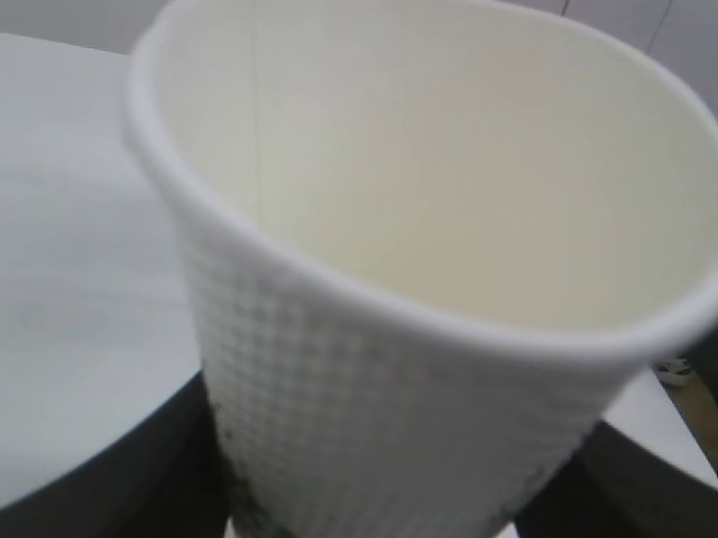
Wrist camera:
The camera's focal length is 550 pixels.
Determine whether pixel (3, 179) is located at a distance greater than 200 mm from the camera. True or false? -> true
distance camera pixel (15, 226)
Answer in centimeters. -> I'd estimate 27.0 cm.
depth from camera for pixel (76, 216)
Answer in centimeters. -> Around 29.3 cm.
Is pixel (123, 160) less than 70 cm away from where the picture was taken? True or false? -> true
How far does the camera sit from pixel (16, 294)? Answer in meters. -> 0.236 m or so.
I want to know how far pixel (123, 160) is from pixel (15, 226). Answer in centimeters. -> The distance is about 9.4 cm.
